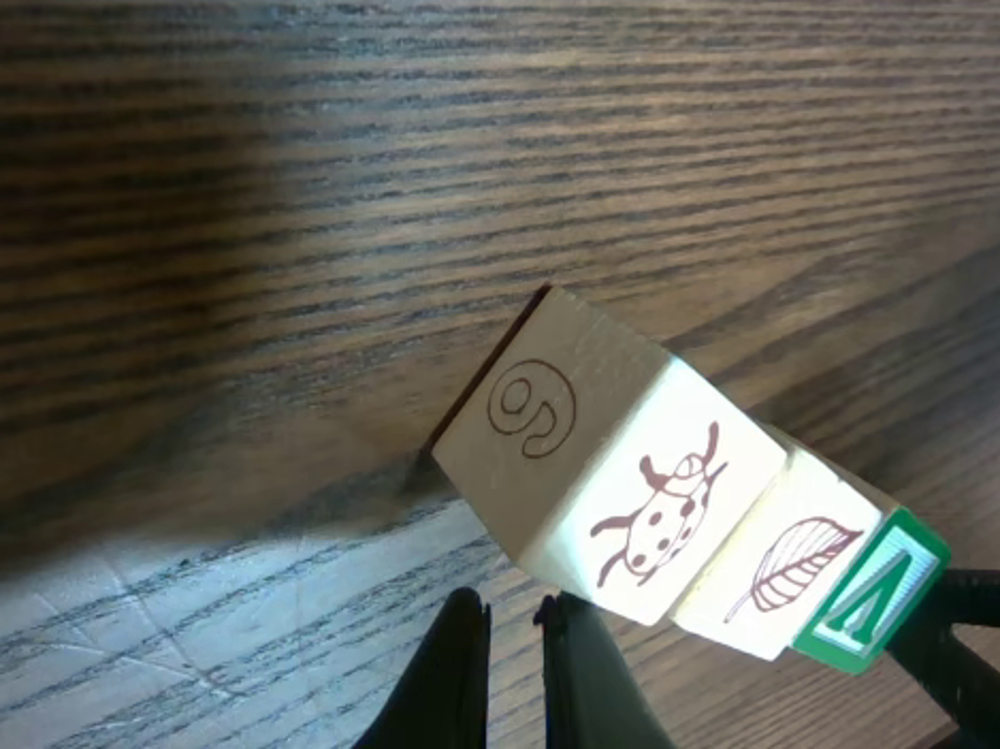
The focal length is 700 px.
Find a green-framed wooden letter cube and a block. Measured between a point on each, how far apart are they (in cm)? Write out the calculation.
Green-framed wooden letter cube: at (894, 572), depth: about 12.0 cm
Block: at (608, 464), depth: about 8.1 cm
Offset in the image plane: about 6.0 cm
Depth offset = 12.0 - 8.1 = 3.9 cm
Straight-line distance = sqrt(offset in the image plane^2 + depth offset^2) = sqrt(6.0^2 + 3.9^2) = 7.2 cm
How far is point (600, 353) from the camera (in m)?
0.089
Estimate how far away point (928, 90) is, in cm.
11.9
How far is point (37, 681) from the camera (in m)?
0.091
